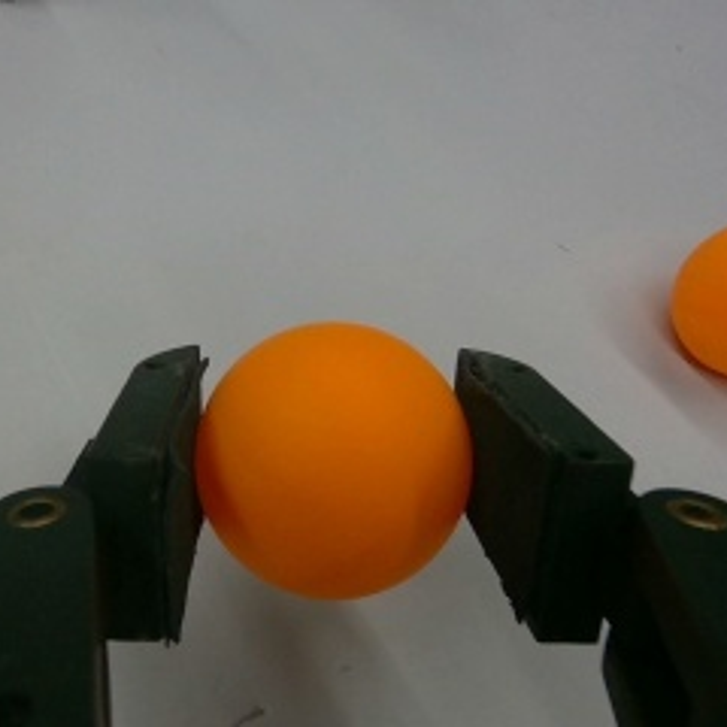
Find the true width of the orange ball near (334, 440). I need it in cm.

roughly 3.6 centimeters

